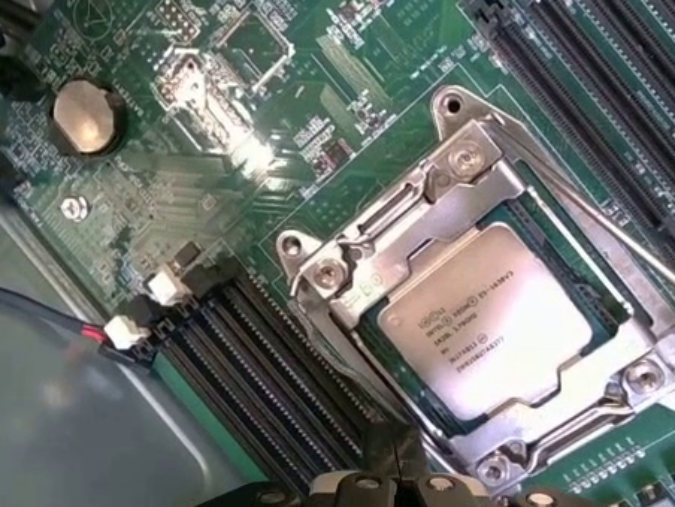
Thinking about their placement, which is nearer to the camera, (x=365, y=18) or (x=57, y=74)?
(x=365, y=18)

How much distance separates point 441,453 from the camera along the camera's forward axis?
0.164 metres

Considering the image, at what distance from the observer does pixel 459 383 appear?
0.153 metres

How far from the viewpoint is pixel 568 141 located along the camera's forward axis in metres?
0.141

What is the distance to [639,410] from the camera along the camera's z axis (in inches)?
5.71

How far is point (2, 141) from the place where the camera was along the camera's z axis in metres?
0.186

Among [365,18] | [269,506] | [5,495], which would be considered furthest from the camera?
[365,18]

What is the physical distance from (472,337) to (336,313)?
37 mm

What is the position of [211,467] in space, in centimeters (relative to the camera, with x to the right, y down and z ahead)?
(-3.9, 6.7, 18.1)

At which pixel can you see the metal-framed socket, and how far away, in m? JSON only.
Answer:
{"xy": [315, 272], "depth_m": 0.159}

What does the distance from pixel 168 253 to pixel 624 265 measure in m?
0.126

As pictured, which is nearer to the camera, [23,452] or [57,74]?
[23,452]

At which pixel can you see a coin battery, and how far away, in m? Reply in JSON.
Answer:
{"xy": [88, 114], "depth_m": 0.170}

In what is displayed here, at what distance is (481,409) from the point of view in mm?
154

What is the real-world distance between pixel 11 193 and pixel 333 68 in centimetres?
11.1

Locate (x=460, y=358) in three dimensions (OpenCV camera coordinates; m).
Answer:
(0.032, 0.027, 0.152)

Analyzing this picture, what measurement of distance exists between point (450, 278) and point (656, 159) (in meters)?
0.055

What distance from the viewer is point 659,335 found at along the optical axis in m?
0.143

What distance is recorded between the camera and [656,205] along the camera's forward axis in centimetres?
13.7

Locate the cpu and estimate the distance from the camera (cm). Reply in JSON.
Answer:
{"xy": [490, 319], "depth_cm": 14.8}
